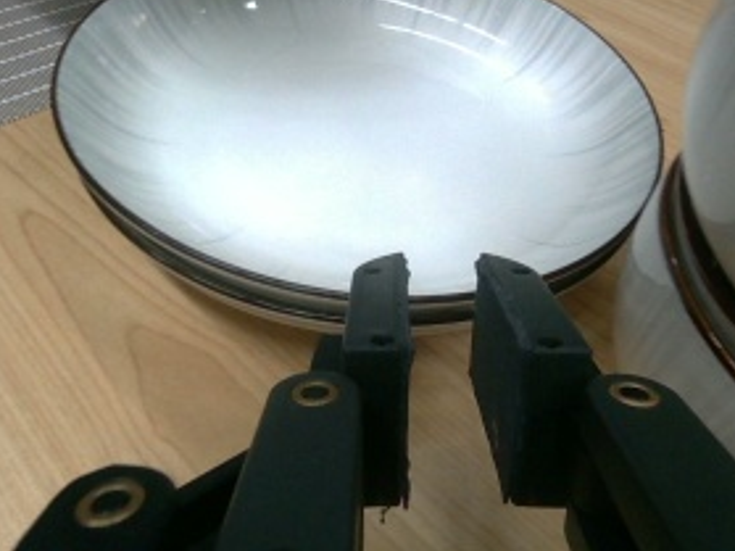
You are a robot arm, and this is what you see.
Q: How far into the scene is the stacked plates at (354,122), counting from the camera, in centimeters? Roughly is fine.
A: 20cm
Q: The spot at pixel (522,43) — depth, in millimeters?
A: 220mm
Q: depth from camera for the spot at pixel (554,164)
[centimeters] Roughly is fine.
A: 19cm
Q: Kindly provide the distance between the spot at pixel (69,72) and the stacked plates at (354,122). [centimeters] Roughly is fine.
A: 9cm
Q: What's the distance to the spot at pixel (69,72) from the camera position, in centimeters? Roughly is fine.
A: 16cm
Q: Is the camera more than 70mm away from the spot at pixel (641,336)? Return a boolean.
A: True
